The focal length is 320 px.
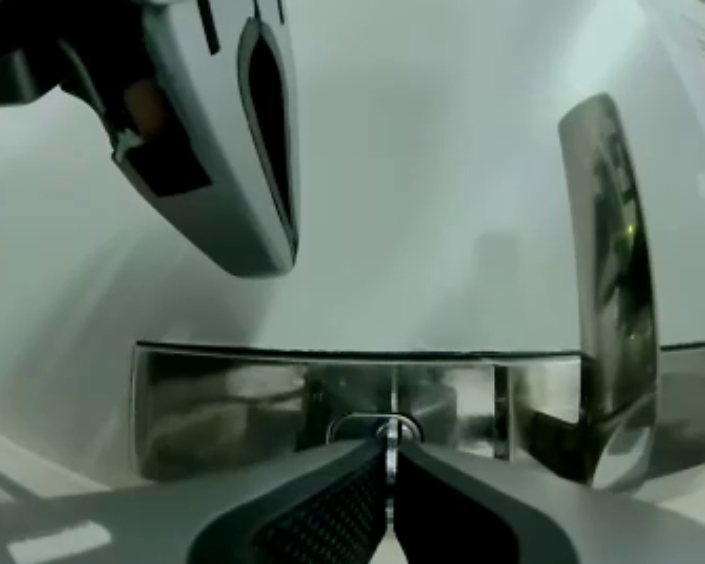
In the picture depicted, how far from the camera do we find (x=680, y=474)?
99 millimetres

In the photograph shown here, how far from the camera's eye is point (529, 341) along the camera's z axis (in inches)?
5.27

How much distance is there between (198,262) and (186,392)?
0.067 meters

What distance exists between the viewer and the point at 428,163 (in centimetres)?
16.0

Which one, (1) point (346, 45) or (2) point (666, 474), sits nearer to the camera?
(2) point (666, 474)

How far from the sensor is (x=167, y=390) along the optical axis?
151mm

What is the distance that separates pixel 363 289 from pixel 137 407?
0.136 meters

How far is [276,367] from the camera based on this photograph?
0.475ft

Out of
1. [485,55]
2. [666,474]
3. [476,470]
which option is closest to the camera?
[476,470]

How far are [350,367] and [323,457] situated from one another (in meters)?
0.050

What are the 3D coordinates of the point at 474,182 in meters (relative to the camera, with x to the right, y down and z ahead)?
(0.063, -0.053, 0.154)

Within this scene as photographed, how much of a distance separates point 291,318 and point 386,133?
0.111 m

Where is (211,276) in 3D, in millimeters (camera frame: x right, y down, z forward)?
(-73, -3, 163)

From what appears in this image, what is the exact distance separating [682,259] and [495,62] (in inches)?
6.83

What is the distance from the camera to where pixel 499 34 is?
0.175m

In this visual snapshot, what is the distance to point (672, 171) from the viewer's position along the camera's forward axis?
13.8 cm

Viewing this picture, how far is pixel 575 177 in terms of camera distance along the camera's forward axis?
8.9 centimetres

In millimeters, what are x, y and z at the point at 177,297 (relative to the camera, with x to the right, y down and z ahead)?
(-93, 8, 163)

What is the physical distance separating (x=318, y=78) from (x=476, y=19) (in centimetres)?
12.6

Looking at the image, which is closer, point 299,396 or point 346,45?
point 299,396

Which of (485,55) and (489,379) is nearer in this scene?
(489,379)

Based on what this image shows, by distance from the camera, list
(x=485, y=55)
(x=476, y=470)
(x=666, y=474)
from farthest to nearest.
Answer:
(x=485, y=55), (x=666, y=474), (x=476, y=470)

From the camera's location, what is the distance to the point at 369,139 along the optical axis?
0.550ft
